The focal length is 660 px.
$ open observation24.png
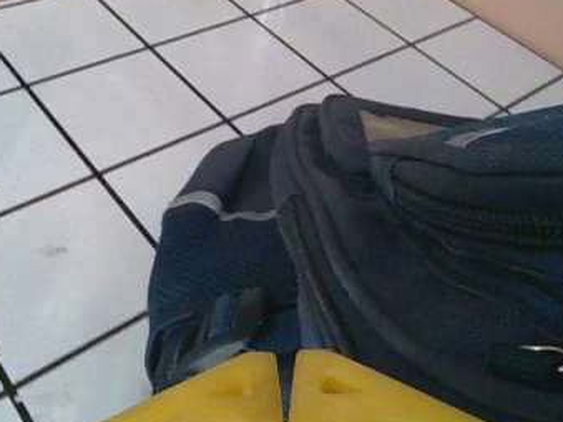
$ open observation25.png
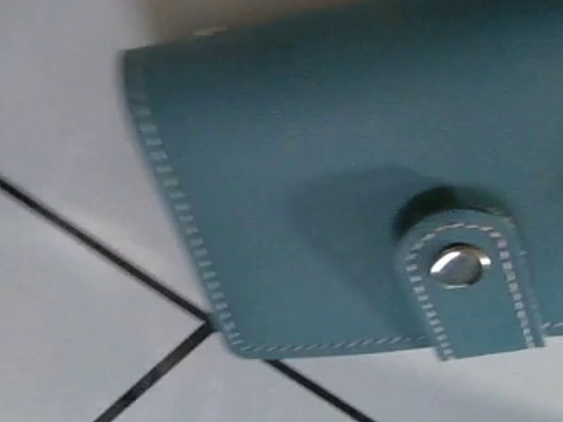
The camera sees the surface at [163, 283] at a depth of 16cm.
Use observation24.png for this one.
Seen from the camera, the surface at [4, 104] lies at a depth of 43cm.
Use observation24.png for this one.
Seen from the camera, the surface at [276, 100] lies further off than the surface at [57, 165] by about 8cm.
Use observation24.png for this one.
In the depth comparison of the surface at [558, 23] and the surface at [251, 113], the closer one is the surface at [251, 113].
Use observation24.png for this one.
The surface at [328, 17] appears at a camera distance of 57cm.
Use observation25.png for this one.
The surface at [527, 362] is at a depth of 16cm.
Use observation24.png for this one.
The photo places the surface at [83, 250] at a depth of 36cm.
